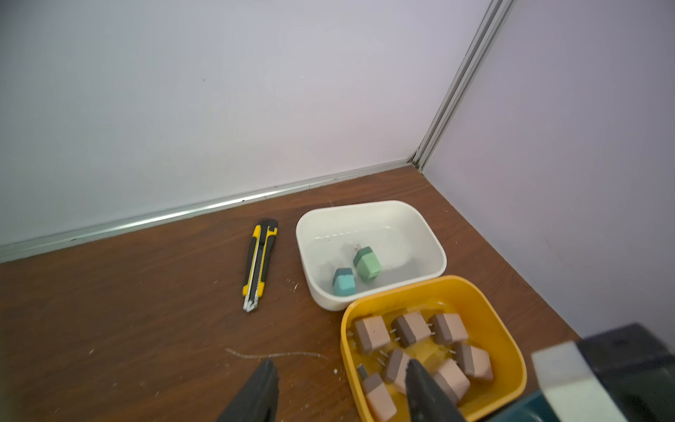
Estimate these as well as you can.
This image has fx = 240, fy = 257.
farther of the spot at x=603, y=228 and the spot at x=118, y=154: spot at x=603, y=228
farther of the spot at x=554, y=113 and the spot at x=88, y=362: spot at x=554, y=113
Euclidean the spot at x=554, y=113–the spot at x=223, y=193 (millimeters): 655
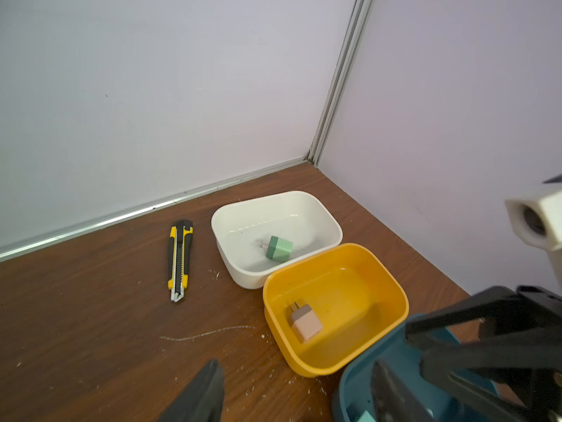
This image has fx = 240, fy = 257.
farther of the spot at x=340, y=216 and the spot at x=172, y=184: spot at x=340, y=216
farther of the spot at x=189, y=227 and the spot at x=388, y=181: spot at x=388, y=181
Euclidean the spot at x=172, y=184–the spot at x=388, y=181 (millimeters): 547
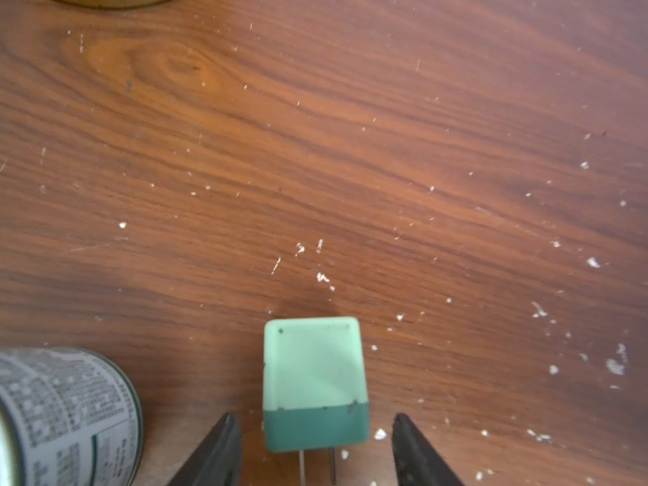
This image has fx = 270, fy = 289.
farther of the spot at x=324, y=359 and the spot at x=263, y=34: spot at x=263, y=34
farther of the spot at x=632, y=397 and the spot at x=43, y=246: spot at x=632, y=397
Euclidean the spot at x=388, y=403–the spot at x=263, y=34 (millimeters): 218
